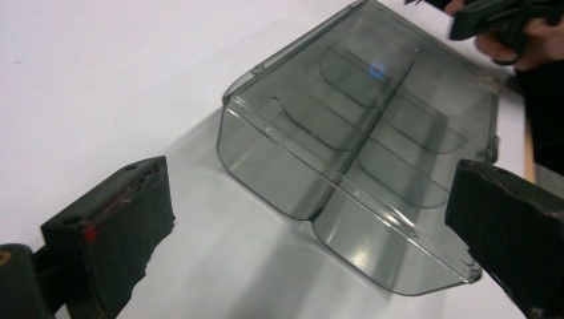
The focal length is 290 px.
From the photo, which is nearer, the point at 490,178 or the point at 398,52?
the point at 490,178

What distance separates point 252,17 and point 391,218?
21.4 centimetres

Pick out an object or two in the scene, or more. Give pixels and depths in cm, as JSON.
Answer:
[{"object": "box", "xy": [353, 145], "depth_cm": 19.3}]

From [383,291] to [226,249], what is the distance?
8.0 cm

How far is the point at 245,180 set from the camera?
149 millimetres

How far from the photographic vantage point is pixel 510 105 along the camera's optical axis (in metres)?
0.31

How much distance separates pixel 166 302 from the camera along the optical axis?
0.11 metres

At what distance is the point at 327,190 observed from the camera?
0.391 ft

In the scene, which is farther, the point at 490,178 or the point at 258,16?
the point at 258,16

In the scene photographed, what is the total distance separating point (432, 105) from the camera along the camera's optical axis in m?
0.25

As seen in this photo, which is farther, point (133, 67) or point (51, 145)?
point (133, 67)

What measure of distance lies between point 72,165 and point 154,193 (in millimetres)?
83

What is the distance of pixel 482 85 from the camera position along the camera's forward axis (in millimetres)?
225

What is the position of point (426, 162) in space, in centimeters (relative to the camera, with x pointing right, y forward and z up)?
(10.3, 20.3, -0.3)

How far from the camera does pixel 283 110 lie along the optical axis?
0.629 feet

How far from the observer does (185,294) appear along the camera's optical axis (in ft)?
0.38

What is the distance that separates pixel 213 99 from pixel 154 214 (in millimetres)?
117

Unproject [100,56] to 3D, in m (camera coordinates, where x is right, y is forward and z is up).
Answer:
(-0.111, 0.176, 0.063)
